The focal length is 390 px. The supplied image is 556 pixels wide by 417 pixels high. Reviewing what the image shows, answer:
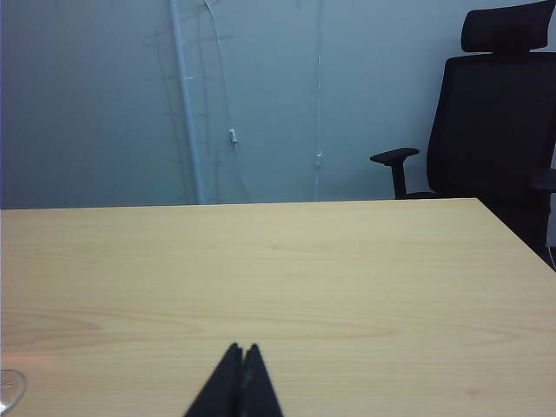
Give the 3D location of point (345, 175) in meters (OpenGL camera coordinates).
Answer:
(0.285, 0.147, -1.801)

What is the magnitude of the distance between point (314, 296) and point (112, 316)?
22.4cm

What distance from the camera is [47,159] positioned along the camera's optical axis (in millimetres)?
1918

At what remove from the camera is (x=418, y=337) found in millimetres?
373

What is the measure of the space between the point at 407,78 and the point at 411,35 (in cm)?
16.4

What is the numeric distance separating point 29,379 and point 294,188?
1546 mm

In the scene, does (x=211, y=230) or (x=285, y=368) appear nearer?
(x=285, y=368)

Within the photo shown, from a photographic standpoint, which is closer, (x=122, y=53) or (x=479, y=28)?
(x=479, y=28)

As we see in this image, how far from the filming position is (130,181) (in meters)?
1.933

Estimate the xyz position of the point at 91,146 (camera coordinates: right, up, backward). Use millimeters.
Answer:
(-906, 288, -1881)

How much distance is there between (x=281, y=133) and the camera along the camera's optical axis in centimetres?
177.4

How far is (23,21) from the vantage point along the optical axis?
168.4cm

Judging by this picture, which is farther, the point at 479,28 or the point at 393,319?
the point at 479,28

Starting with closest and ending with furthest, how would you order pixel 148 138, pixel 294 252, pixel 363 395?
pixel 363 395 < pixel 294 252 < pixel 148 138

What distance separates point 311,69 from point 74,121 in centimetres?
111.6

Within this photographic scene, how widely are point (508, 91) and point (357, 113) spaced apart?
22.52 inches

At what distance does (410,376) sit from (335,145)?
1.499 m

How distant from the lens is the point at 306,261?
52.3cm

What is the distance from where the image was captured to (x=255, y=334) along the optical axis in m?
0.391

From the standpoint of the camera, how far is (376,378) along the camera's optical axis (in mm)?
329

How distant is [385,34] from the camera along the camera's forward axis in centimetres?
158.2

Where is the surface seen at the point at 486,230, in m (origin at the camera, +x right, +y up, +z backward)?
(0.295, -0.034, -0.575)

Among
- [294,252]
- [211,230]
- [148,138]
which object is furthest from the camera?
[148,138]
